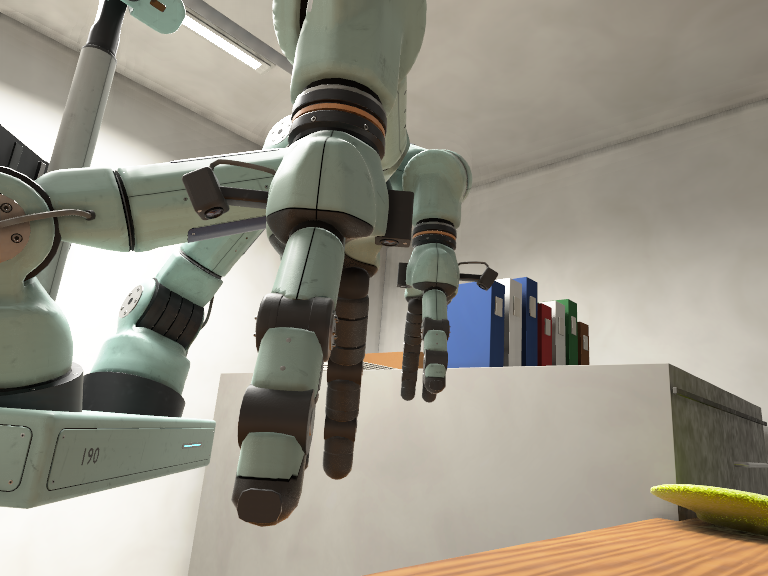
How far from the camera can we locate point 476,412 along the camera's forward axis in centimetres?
168.7

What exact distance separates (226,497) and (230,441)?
0.266 metres

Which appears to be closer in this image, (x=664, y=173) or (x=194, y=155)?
(x=664, y=173)

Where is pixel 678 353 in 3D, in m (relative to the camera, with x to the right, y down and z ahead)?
(1.516, 0.337, 2.647)

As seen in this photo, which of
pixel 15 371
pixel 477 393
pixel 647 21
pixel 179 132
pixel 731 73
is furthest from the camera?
pixel 179 132

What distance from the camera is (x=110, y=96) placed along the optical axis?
2842 mm

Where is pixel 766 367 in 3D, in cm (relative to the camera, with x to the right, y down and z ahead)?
(177.2, 36.8, 238.2)

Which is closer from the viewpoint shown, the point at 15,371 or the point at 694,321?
the point at 15,371

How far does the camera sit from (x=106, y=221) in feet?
1.755

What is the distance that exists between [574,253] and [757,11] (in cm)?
144.7

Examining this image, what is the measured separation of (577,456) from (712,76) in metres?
2.166

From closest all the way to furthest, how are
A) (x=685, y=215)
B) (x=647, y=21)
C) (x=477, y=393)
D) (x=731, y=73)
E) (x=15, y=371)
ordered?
(x=15, y=371) → (x=477, y=393) → (x=647, y=21) → (x=731, y=73) → (x=685, y=215)

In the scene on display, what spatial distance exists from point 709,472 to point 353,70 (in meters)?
1.669

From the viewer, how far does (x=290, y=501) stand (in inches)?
6.79

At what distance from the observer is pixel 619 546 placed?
853 mm

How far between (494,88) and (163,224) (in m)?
2.549

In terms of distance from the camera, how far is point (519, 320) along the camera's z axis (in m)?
2.009

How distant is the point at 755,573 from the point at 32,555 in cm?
278.1

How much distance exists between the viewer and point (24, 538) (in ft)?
7.616

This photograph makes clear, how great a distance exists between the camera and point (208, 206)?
0.293m

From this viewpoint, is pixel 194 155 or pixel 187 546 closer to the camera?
pixel 187 546

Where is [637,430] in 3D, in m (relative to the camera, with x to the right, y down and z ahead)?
(0.663, 0.373, 1.344)

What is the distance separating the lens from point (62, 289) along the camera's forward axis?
8.382 ft
